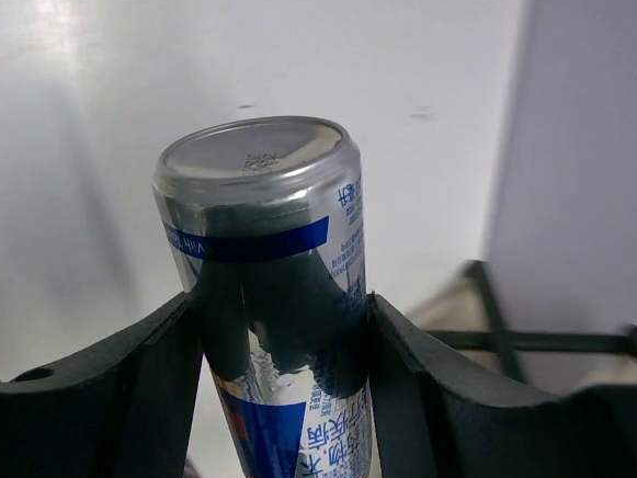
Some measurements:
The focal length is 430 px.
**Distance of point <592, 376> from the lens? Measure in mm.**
It's about 461 mm away.

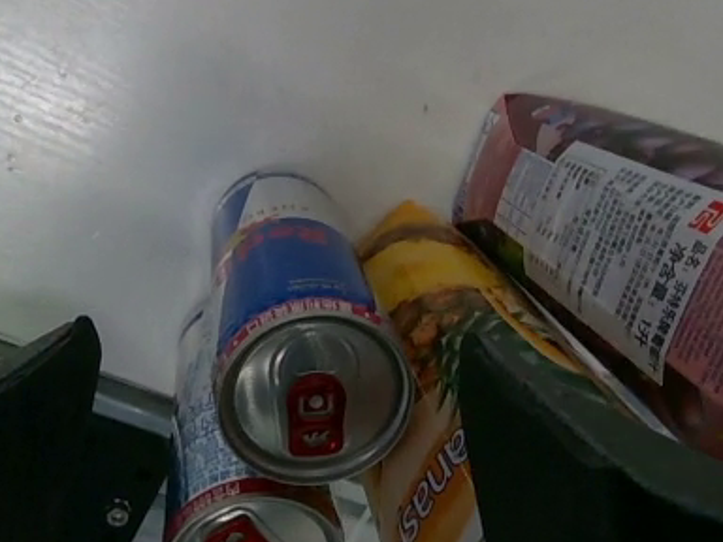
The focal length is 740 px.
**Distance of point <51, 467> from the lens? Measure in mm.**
It's about 121 mm away.

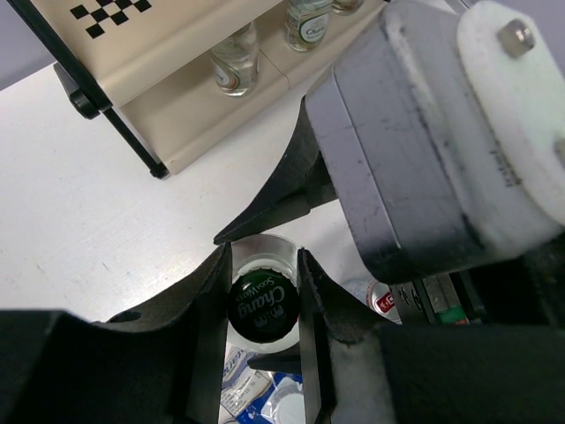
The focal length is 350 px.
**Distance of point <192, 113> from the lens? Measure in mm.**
It's about 509 mm away.

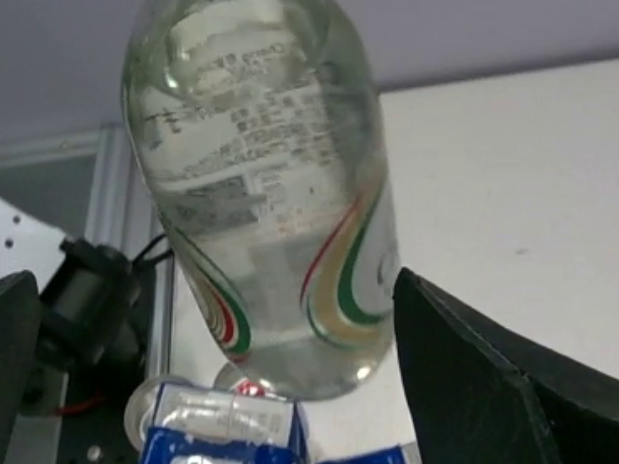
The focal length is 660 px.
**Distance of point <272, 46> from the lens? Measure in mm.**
It's about 140 mm away.

